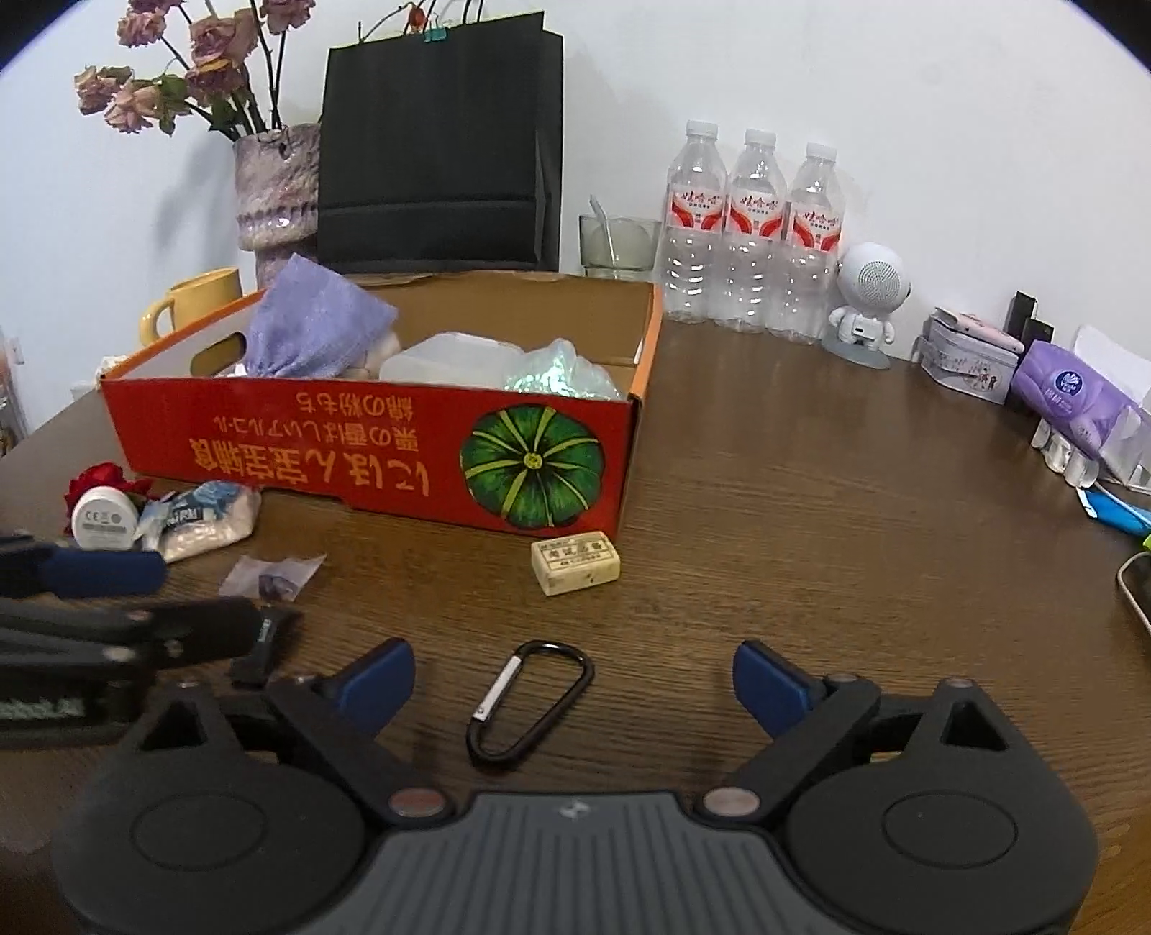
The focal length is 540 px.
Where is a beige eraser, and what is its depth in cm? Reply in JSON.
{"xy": [576, 563], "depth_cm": 21.0}
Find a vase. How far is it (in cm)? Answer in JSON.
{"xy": [278, 195], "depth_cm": 45.6}
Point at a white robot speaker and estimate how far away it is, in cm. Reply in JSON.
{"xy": [867, 302], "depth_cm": 47.1}
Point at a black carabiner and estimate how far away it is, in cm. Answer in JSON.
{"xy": [529, 701], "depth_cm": 17.2}
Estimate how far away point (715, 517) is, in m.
0.26
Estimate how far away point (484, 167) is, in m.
0.42
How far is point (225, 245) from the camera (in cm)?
61.6
